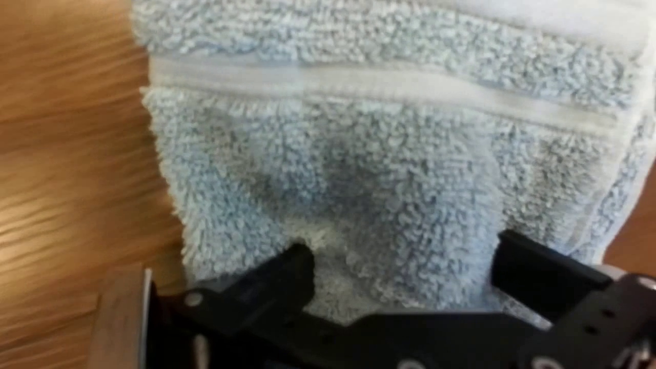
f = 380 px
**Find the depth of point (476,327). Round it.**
Approximately 3 inches.

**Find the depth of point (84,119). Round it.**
Approximately 5 inches.

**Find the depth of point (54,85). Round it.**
Approximately 4 inches.

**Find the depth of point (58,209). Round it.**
Approximately 5 inches.

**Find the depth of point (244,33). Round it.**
Approximately 4 inches.

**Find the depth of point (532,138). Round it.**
Approximately 5 inches.

